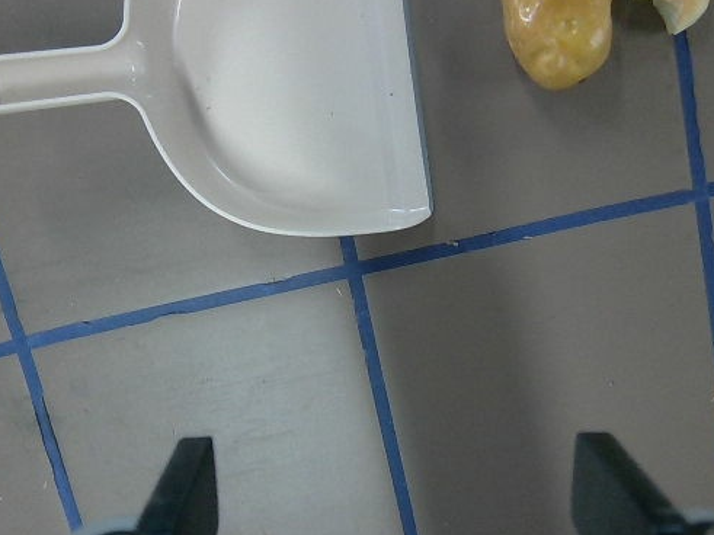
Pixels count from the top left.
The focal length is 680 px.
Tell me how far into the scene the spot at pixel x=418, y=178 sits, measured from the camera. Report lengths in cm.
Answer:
45.0 cm
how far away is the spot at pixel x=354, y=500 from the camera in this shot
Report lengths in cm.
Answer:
49.0 cm
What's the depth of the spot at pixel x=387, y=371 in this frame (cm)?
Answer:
47.6 cm
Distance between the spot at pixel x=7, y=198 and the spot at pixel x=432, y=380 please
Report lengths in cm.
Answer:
31.6 cm
